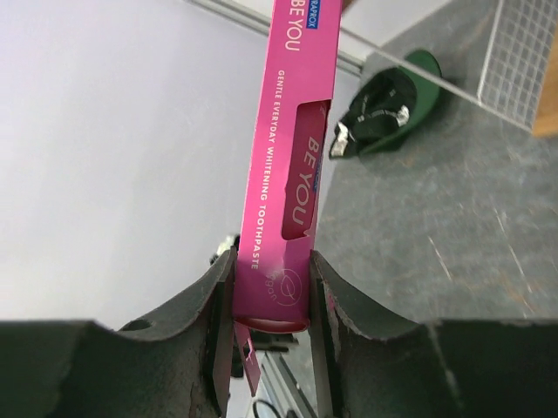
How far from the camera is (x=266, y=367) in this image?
2.688 ft

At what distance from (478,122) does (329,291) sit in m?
0.409

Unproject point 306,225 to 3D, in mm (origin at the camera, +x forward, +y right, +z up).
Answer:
(137, 12, -6)

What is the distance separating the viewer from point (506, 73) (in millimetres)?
324

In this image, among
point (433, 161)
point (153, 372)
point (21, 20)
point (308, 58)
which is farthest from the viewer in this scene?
point (21, 20)

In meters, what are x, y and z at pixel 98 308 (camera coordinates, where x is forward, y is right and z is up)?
(0.732, -0.387, -0.214)

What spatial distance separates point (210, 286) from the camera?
98 millimetres

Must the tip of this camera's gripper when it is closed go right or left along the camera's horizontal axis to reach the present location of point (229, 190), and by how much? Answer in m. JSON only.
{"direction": "left", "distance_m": 0.107}

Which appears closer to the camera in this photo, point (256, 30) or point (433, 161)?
point (433, 161)

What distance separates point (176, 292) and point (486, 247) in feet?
2.064

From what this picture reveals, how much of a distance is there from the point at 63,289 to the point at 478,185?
2.558 ft

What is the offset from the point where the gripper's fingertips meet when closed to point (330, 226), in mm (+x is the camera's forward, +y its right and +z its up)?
(555, 112, -14)

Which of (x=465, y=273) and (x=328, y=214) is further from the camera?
(x=328, y=214)

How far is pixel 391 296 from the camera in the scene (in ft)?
1.542

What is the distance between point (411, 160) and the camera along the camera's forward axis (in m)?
0.510

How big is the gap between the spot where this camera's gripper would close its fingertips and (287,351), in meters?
0.265

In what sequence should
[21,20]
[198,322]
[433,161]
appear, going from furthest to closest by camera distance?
[21,20], [433,161], [198,322]

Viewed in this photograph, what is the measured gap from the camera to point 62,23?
2.197 ft

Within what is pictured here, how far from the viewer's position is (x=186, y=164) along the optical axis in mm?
752

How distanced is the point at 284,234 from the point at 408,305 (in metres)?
0.366

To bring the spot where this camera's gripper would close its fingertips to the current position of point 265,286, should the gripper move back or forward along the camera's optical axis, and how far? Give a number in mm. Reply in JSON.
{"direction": "back", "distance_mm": 22}

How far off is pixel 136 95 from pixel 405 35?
1.803 ft

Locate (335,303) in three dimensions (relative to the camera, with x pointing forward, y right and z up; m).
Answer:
(0.087, 0.015, -0.024)

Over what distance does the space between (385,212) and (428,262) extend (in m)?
0.130

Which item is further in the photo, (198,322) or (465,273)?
(465,273)

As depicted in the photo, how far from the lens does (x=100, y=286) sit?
0.729 m

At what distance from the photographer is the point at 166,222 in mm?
752
